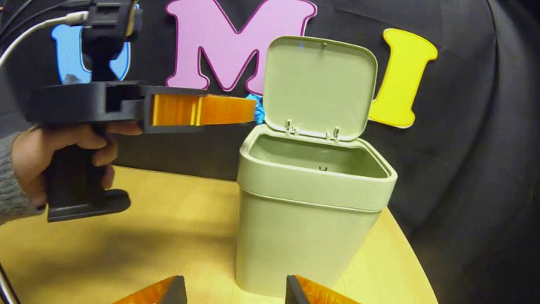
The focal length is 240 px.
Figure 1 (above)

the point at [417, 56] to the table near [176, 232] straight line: 75.9 centimeters
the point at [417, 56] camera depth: 46.9 centimeters
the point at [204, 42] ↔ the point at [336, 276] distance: 59.6 centimeters
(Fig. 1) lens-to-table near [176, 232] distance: 46.8 centimeters
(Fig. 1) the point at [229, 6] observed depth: 45.2 centimeters
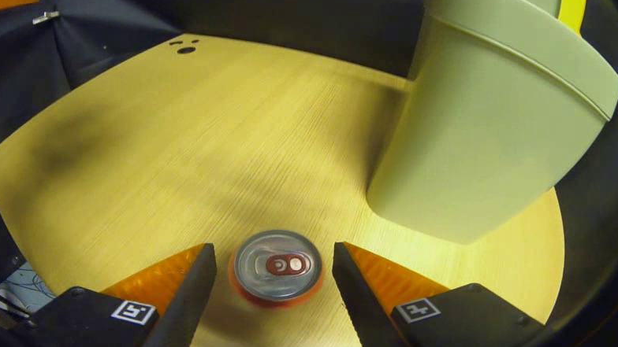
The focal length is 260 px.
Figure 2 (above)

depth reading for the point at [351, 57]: 53.3 centimeters
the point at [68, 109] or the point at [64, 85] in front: The point at [68, 109]
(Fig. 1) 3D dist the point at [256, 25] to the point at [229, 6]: 8.6 centimeters
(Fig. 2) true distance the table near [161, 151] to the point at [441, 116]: 33.5 centimeters
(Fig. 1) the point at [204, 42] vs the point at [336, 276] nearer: The point at [336, 276]
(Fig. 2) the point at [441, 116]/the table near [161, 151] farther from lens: The table near [161, 151]
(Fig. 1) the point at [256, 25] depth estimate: 47.6 centimeters
